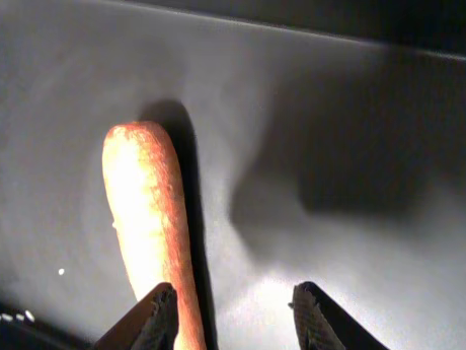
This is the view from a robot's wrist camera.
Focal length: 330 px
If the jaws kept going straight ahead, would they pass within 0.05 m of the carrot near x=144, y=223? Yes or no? Yes
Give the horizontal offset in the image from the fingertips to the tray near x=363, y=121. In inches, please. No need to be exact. Right: 2 in
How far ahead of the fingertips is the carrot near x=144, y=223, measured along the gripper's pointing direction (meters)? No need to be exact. 0.02 m
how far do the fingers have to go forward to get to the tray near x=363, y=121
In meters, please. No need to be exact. 0.04 m
